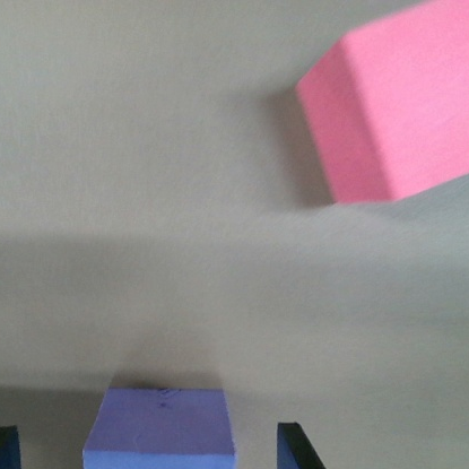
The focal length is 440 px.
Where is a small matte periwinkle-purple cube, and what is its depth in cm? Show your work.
Pixel: (158, 454)
Opposite edges: (84, 465), (235, 465)
Apparent span = 235 - 84 = 151 px
True span ~ 5.4 cm
Depth = focal length * true span / apparent span = 440 * 5.4 / 151 = 15.7 cm
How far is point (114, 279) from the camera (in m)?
0.216
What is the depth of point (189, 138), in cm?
20.5
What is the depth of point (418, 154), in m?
0.147
